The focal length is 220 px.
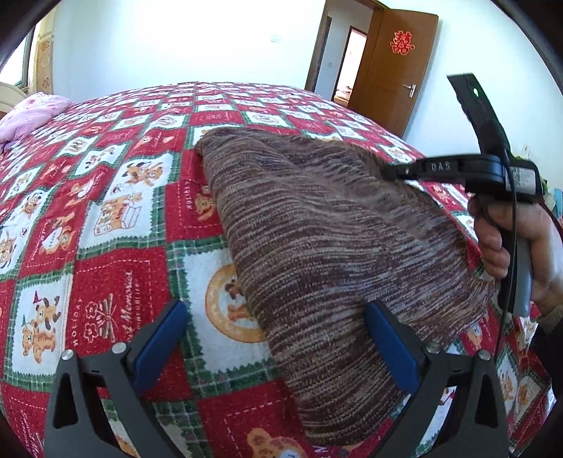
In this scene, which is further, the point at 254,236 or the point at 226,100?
the point at 226,100

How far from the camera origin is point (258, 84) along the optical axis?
0.954m

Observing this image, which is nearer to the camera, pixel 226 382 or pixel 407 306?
pixel 226 382

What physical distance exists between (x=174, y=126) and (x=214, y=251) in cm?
28.2

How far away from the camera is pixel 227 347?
9.5 cm

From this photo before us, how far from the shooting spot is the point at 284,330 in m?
0.089

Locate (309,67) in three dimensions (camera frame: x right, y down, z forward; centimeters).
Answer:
(36.3, -180.6, 169.2)

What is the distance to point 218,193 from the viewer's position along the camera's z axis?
0.144 meters

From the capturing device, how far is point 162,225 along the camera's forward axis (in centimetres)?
14.6

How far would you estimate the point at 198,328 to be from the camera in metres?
0.099

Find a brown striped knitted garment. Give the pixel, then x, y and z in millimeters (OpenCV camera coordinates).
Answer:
(316, 229), at (23, -6, 117)

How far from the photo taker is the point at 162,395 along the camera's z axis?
0.232 ft

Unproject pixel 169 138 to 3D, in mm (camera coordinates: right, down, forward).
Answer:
(-151, -145, 258)

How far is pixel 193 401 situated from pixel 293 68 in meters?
2.421

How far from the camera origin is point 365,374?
0.078 m

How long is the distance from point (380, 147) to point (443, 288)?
0.386 metres

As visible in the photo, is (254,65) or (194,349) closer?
(194,349)

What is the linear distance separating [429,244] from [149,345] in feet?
0.667

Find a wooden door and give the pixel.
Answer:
(394, 63)
